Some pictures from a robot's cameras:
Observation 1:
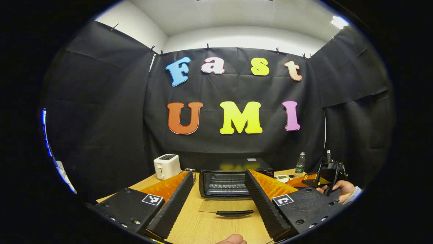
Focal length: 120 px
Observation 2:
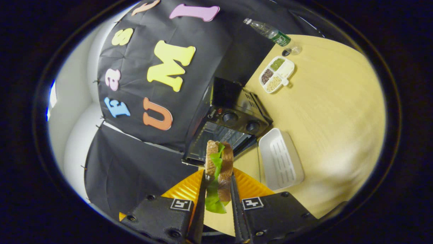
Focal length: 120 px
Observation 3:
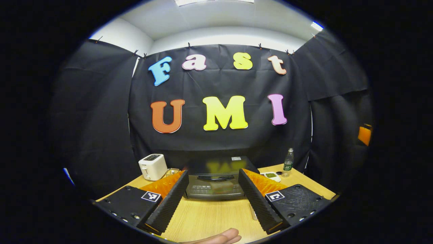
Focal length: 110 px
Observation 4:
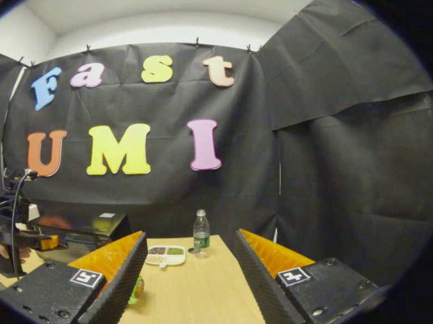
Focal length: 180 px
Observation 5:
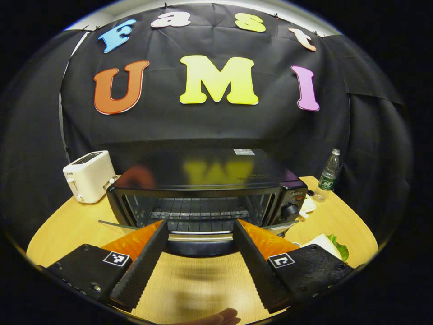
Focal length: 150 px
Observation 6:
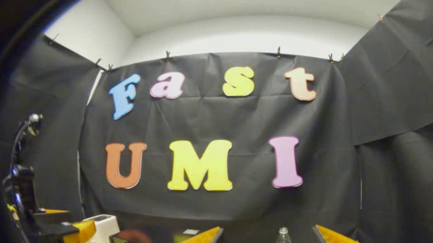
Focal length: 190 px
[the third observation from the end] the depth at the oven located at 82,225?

Maybe 39.9cm.

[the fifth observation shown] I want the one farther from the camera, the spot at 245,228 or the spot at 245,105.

The spot at 245,105.

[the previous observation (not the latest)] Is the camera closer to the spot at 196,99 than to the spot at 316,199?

No

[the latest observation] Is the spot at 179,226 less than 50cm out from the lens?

No

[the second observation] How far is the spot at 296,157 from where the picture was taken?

It's about 18.1cm away.

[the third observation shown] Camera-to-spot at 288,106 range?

Looks like 79.8cm.

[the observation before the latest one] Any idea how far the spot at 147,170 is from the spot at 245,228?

About 19.1cm, straight-line.

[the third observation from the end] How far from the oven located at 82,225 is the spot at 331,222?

My estimate is 93.5cm.

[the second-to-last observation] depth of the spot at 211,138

About 57.8cm from the camera.

